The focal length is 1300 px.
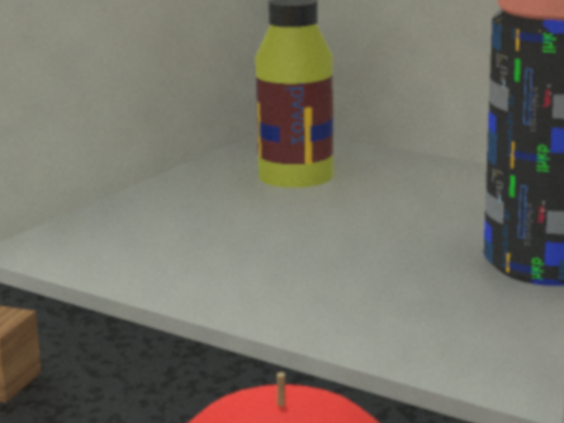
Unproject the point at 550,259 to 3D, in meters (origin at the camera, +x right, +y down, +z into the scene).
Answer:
(0.130, 0.023, 0.635)

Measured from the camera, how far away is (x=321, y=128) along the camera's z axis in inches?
31.02

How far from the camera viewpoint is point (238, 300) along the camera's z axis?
0.64 metres

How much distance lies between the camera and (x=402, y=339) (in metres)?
0.59

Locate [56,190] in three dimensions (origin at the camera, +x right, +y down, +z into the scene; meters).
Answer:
(-0.130, -0.012, 0.748)

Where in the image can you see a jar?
(535, 122)

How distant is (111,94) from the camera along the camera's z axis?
0.77 m

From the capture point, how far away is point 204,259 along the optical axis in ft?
2.26

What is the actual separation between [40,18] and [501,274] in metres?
0.29

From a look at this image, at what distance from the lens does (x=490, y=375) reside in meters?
0.56

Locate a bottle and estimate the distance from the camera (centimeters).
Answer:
(294, 97), 77.5 centimeters

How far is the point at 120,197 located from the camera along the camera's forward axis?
78.4 cm

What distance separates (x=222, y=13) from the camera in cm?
85.0
